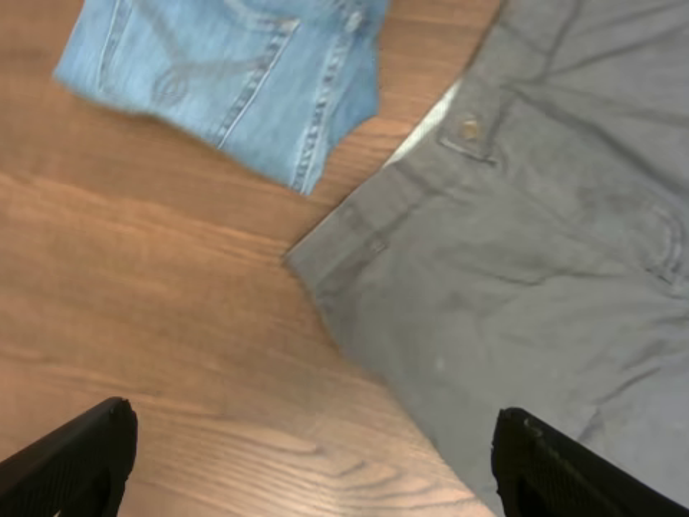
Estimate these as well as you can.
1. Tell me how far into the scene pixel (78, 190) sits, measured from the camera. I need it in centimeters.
43.1 cm
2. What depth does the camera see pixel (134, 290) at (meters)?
0.422 m
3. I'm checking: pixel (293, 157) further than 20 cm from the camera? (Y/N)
Y
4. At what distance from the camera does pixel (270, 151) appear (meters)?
0.365 m
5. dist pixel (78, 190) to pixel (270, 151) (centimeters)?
20.8 cm
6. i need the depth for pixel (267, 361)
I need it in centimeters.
40.7 cm
